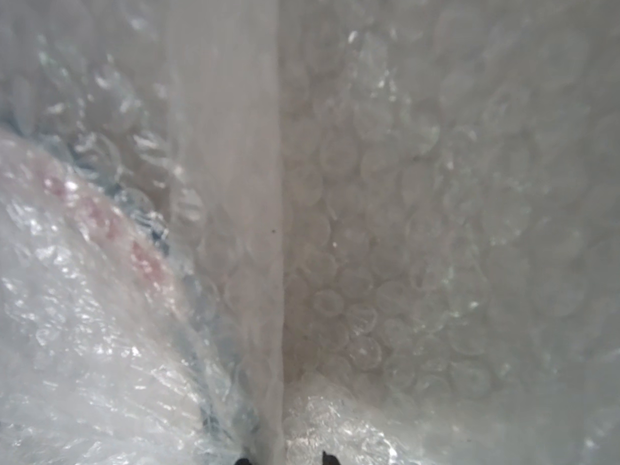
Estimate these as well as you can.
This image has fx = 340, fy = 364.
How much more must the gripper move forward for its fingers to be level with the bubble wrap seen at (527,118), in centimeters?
2.3 centimeters from the fingertips.
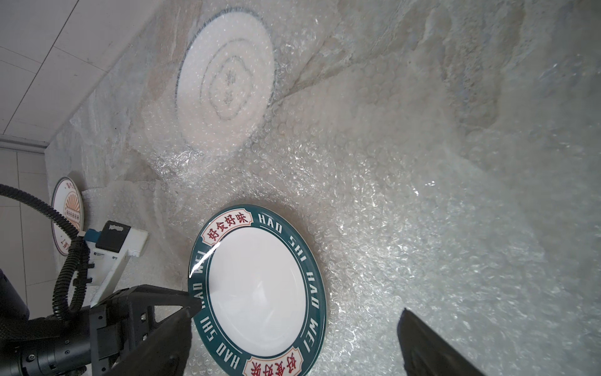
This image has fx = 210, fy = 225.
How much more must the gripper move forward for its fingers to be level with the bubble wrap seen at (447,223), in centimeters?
8.6 centimeters from the fingertips.
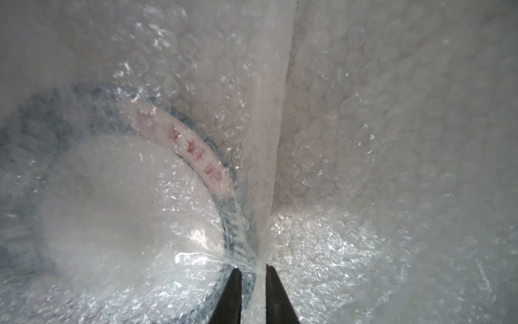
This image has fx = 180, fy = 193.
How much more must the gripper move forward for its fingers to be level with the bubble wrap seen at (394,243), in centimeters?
3.0 centimeters from the fingertips.
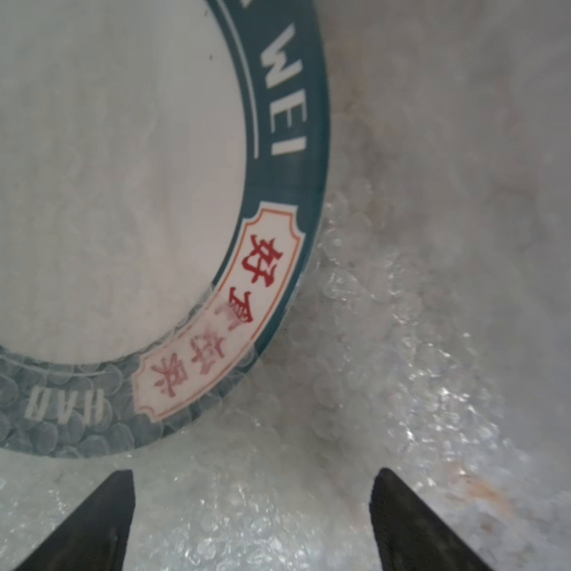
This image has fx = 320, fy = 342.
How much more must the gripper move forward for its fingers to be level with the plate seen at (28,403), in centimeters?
2.5 centimeters from the fingertips.
